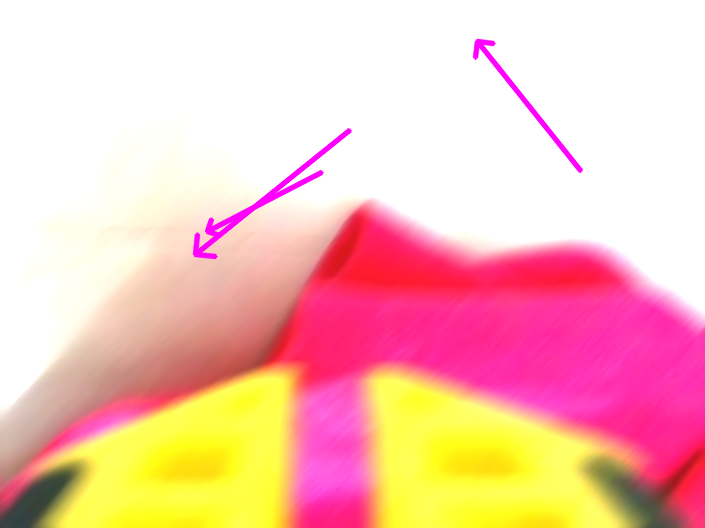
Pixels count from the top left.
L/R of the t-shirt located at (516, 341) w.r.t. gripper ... right
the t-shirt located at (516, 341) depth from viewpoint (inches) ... 6
